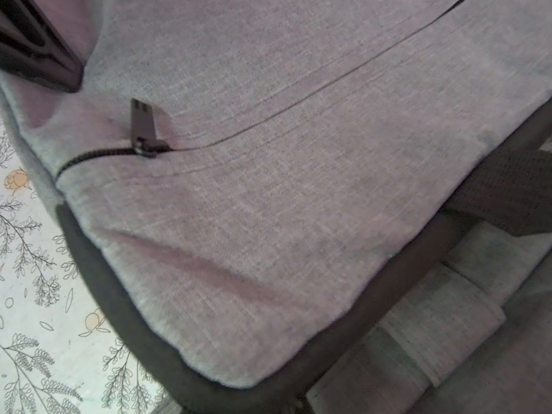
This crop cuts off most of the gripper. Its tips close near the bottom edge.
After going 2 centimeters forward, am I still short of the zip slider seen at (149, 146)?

Yes.

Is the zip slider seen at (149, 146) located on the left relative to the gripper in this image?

Yes.

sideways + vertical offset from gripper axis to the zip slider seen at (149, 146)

Left 3.2 centimeters and up 6.8 centimeters.

